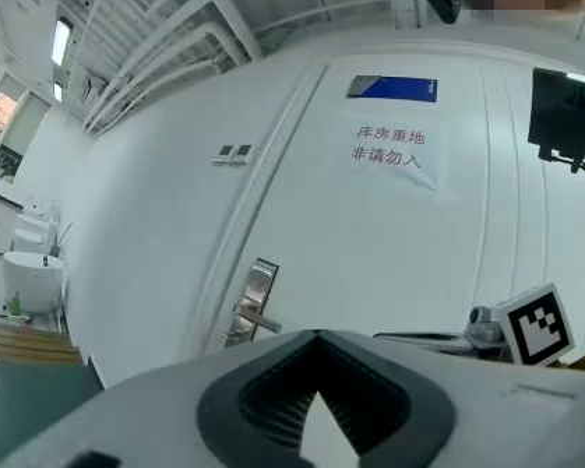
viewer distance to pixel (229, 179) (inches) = 29.9
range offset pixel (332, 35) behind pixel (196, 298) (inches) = 8.1
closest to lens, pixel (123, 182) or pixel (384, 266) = pixel (384, 266)
